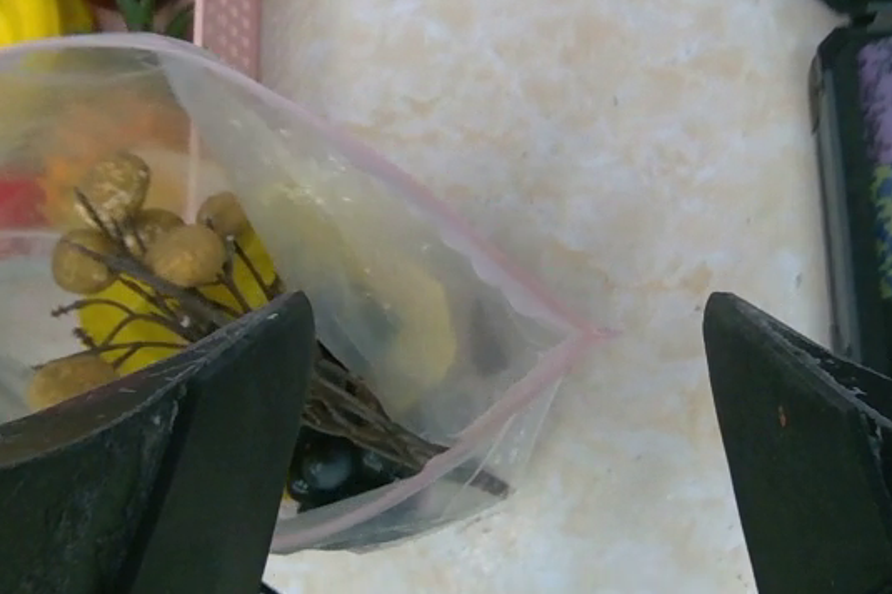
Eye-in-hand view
The brown kiwi-like ball seen at column 185, row 257 has a width of 1.0 inches.
Judging by eye, the brown kiwi-like ball seen at column 185, row 257 is 9.0 inches from the camera.
